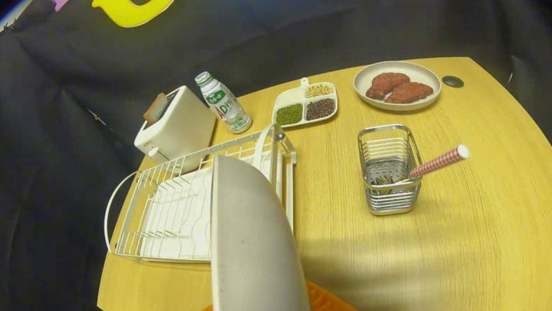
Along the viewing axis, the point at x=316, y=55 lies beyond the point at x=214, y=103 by 14.9 centimeters.
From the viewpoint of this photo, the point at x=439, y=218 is 26.6 centimeters away.
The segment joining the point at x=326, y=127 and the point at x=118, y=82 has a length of 77.9 centimeters.
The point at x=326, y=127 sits 48.0 centimeters from the camera.
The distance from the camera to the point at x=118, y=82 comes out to 70.9 centimeters.
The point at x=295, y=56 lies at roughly 67.1 centimeters from the camera.
